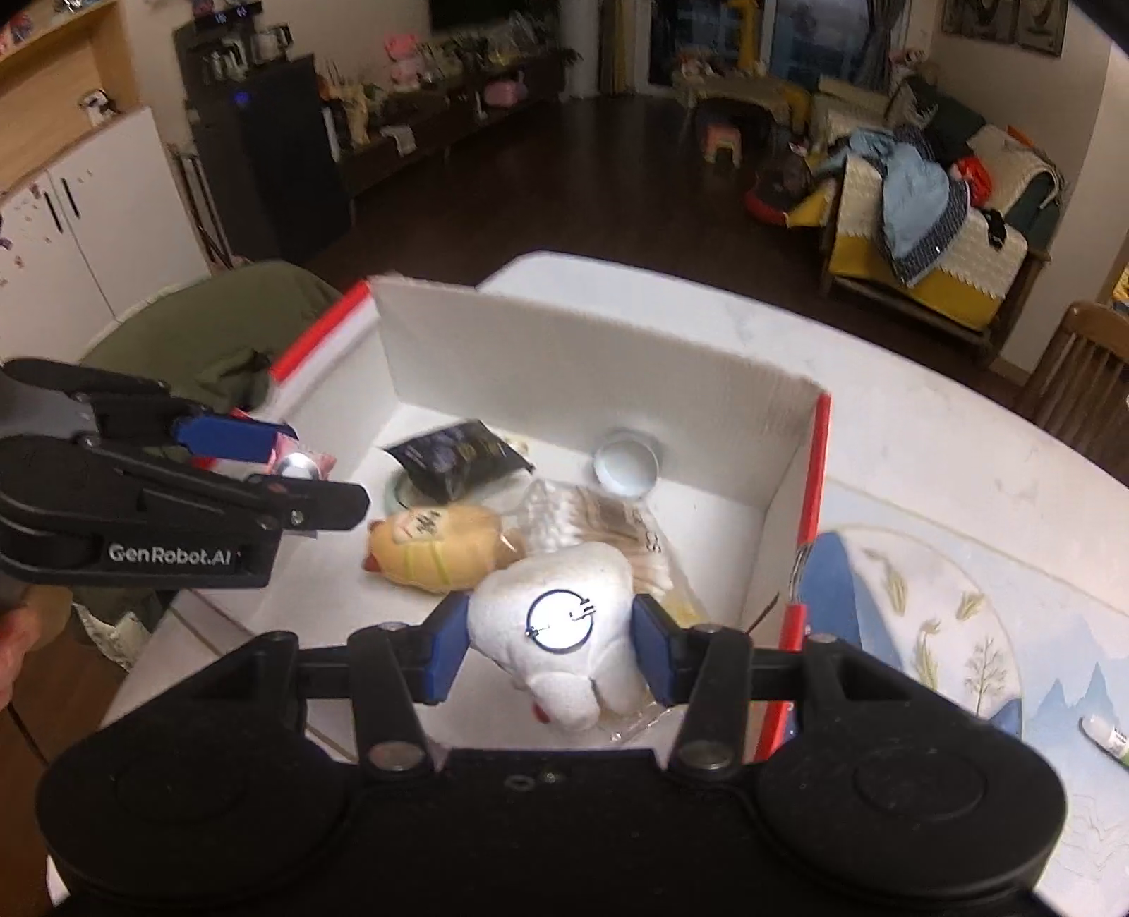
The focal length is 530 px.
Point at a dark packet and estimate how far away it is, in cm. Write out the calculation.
Pixel: (464, 456)
Edges: (447, 427), (471, 490)
Apparent size = √((471 - 447)² + (490 - 427)²) = 67 px
True size ≈ 3.9 cm
Depth = focal length × true size / apparent size = 530 × 3.9 / 67 = 30.9 cm
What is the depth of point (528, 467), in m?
0.315
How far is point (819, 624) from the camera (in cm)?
27.5
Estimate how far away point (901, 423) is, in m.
0.367
